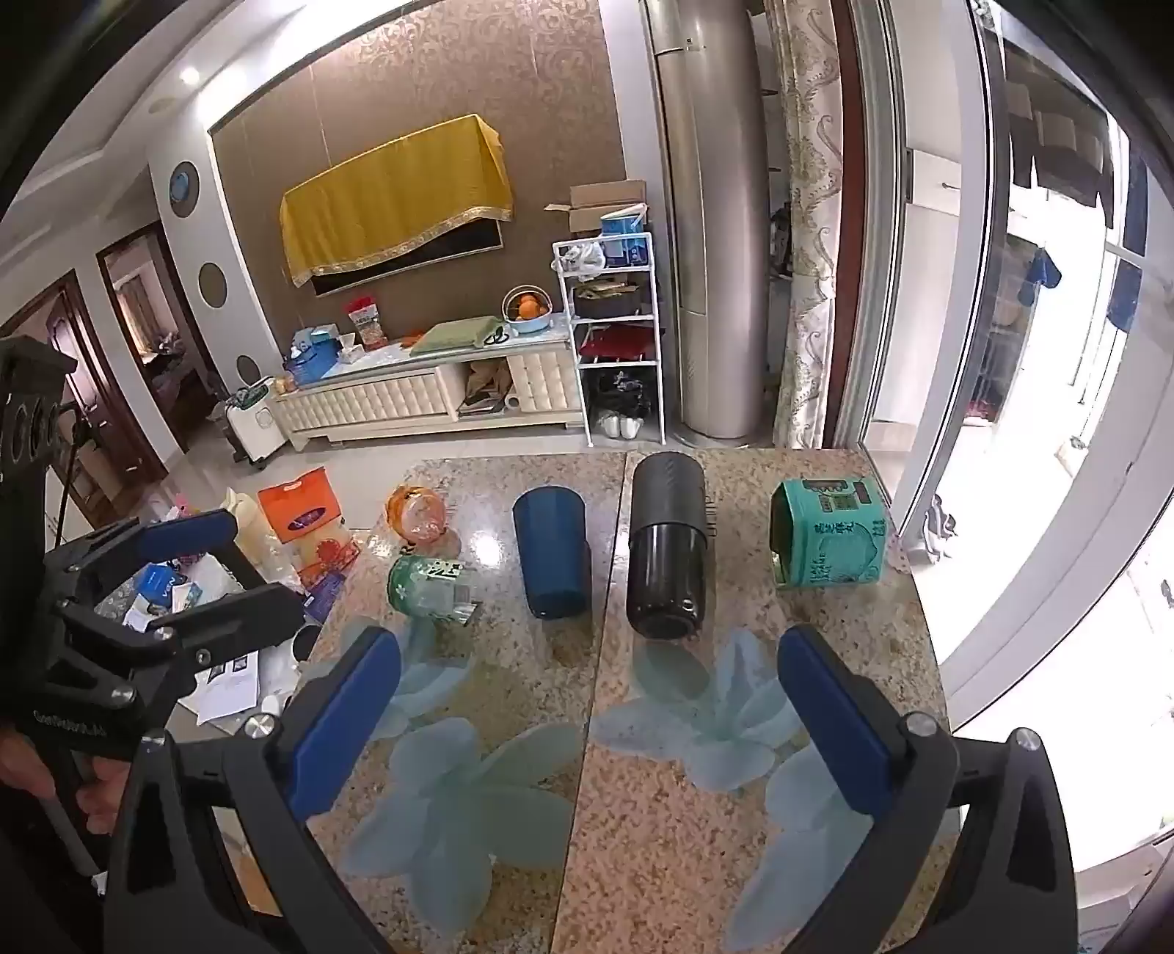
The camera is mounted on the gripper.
Input: If a hook dragged the teal tin @ (829, 528) horizontally until it lined up with the picture's centre, would it move right or left?
Output: Left.
Input: Someone facing the camera is told to glance toward the teal tin @ (829, 528). With 12 o'clock straight ahead, should they glance nearer 9 o'clock or 3 o'clock?
Output: 9 o'clock.
